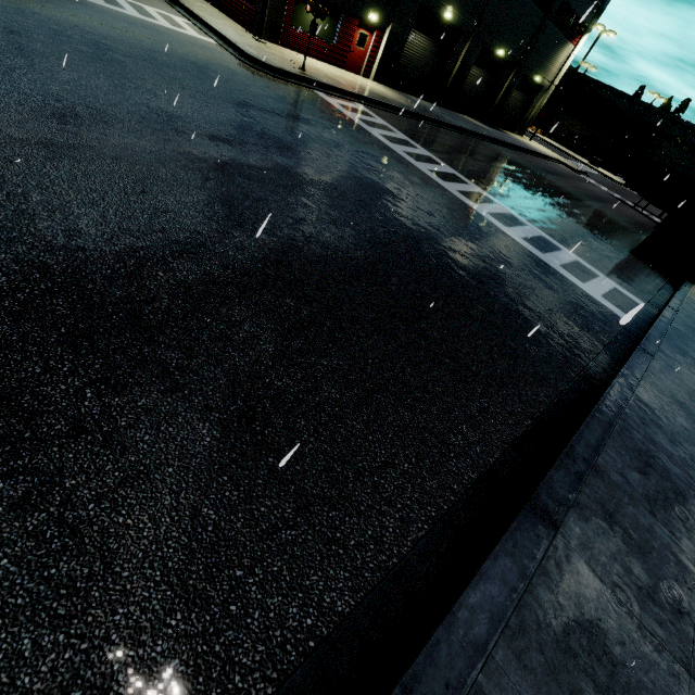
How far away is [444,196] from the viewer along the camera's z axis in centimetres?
1079

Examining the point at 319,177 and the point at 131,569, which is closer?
the point at 131,569

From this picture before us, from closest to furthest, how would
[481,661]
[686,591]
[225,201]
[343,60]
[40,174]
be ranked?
[481,661], [686,591], [40,174], [225,201], [343,60]

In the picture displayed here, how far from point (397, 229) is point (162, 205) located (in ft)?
15.0

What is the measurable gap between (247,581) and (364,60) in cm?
2725

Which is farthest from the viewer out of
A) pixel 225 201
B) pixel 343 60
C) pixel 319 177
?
pixel 343 60

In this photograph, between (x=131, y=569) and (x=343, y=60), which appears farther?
(x=343, y=60)

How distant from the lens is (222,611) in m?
2.17

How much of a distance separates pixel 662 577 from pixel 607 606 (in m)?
0.95

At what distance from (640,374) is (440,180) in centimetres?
865

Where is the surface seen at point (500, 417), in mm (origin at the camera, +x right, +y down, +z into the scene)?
(1955, 898, 4453)

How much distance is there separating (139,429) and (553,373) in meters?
5.87

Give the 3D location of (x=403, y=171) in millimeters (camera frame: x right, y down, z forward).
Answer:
(1773, -5594, 11016)

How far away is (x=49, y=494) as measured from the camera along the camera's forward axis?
2.25 metres

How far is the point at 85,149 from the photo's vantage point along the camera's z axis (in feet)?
17.0

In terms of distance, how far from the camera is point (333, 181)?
807cm

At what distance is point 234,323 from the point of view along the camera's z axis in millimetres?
3877

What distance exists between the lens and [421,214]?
879 centimetres

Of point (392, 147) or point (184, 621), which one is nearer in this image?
point (184, 621)

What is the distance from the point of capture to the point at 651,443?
15.9 ft

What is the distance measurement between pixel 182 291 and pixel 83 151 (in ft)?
10.7

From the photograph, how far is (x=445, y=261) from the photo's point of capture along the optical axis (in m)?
7.30

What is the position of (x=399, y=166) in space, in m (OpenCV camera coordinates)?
(1.66, -5.82, 11.19)
